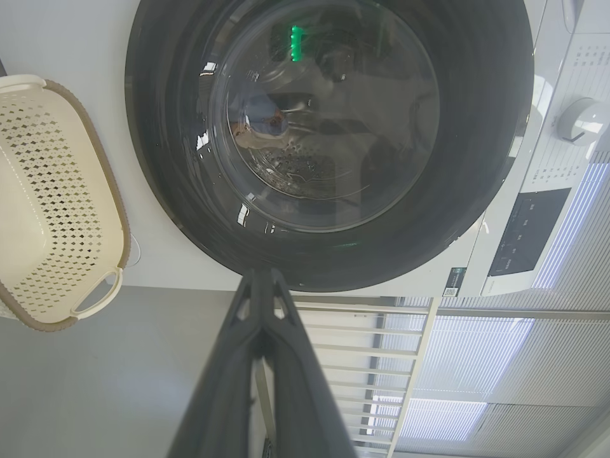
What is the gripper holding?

The gripper doesn't appear to be holding anything.

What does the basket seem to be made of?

Cream-coloured plastic

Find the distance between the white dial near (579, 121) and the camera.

38.4 cm.

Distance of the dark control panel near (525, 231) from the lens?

48.6 cm.

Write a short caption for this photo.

A gripper faces the round door of a white washing machine, with a cream basket beside it.

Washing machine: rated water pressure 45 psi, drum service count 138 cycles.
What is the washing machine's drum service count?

The drum service count is 138 cycles.

